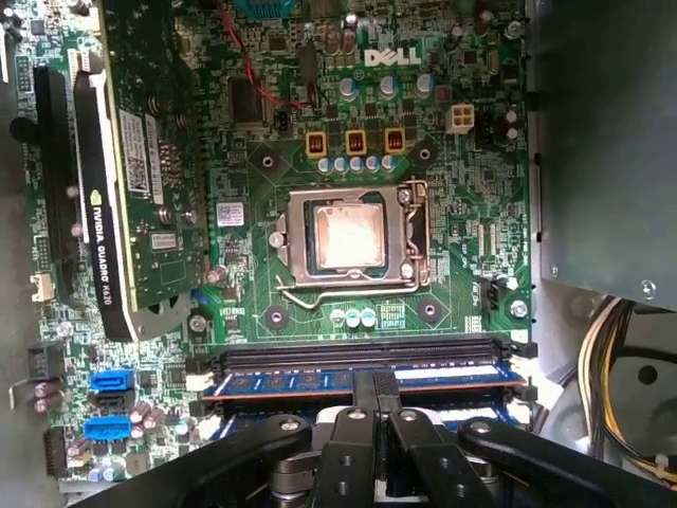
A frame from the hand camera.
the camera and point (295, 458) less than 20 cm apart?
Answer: yes
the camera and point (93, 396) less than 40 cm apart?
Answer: yes
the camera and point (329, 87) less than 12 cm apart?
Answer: no
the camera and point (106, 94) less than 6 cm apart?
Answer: no
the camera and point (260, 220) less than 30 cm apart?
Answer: yes
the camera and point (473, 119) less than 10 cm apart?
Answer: no
